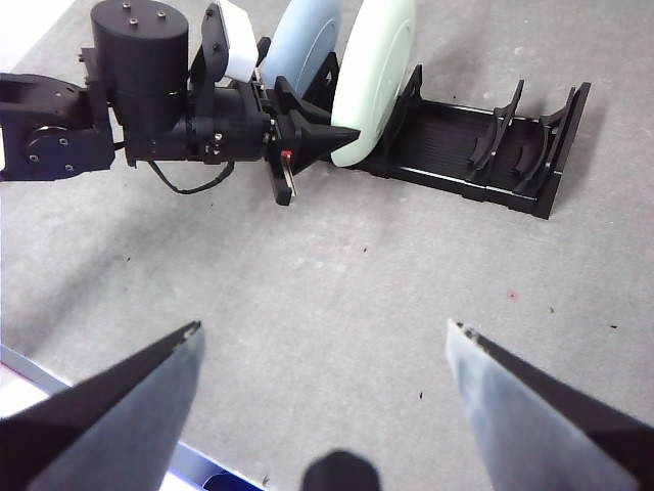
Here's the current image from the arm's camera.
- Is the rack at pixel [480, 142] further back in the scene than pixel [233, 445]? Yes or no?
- yes
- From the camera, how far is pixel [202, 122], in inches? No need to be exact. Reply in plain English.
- Pixel [202, 122] appears at a camera distance of 15 in.
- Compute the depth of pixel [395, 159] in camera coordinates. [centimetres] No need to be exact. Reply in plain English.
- The distance from the camera to pixel [395, 159] is 55 cm.
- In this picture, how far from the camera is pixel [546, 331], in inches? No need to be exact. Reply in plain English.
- From the viewpoint of this photo, pixel [546, 331] is 17 in away.
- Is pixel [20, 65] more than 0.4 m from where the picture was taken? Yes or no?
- yes
